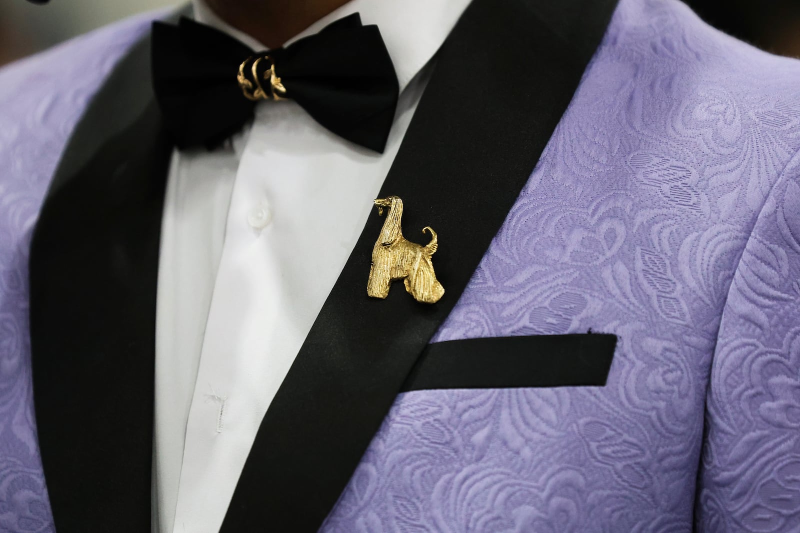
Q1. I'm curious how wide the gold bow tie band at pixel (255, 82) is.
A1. 0.022 meters

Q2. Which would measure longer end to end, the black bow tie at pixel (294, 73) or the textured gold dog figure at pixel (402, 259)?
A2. the black bow tie

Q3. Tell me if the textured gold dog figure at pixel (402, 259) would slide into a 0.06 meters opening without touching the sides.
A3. yes

